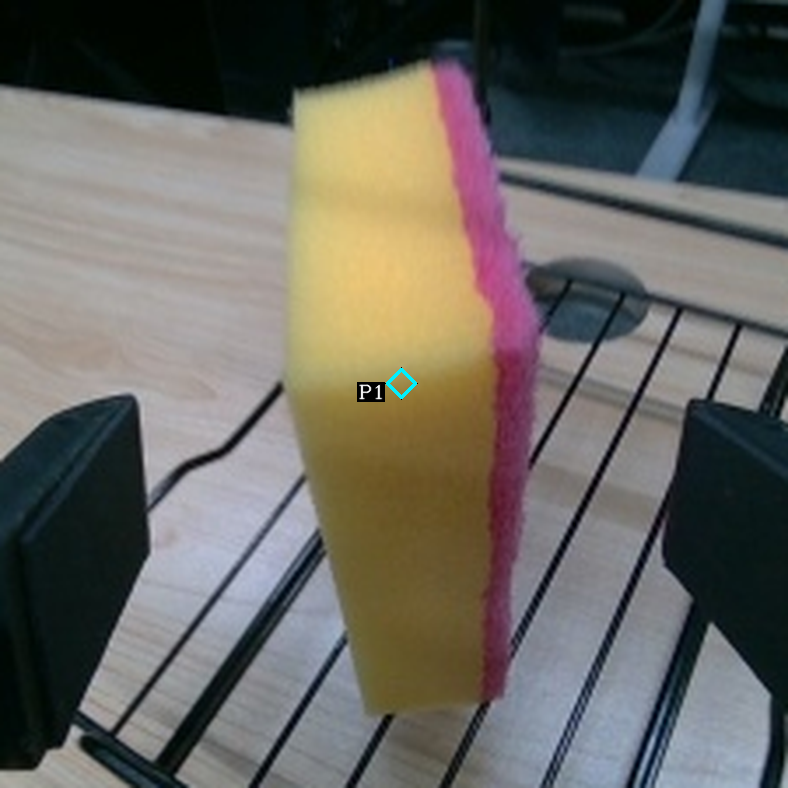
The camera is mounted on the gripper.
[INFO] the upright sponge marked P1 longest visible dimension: 12 cm.
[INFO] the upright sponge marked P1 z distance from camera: 9 cm.
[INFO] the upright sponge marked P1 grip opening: 3 cm.
